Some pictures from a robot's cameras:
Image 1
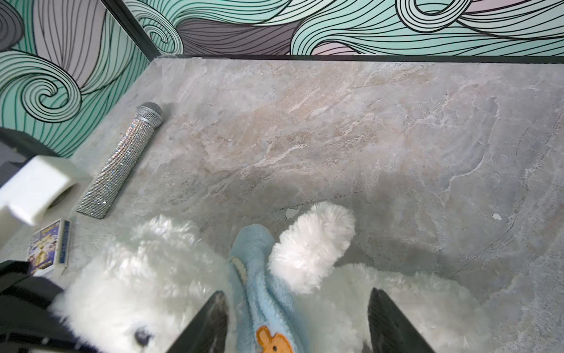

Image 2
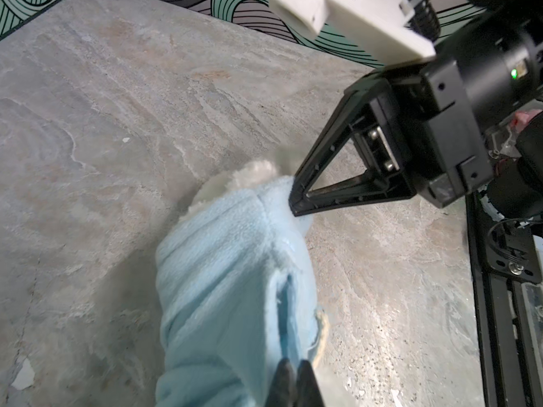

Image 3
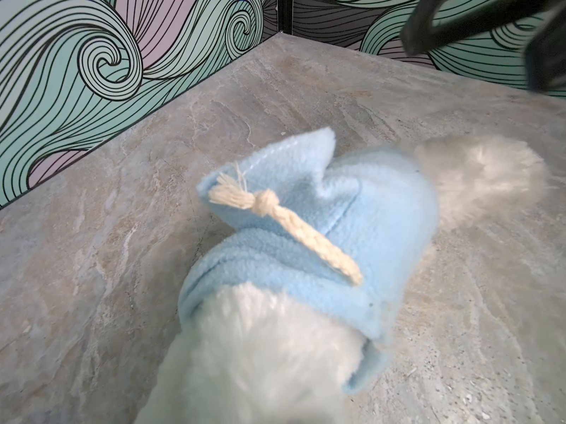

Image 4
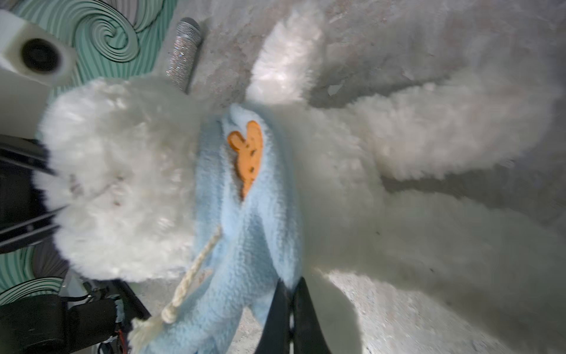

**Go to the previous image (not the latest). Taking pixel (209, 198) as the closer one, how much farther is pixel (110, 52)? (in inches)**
It's 12.4in farther away.

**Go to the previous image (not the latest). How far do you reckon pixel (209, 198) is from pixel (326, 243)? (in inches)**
Roughly 1.7in in a straight line.

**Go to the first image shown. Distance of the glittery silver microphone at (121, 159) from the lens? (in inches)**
The depth is 18.7in.

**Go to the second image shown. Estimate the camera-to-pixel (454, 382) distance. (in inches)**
About 9.9in.

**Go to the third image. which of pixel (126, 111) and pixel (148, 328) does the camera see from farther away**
I'd go with pixel (126, 111).

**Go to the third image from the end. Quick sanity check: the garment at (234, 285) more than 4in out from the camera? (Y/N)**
Y

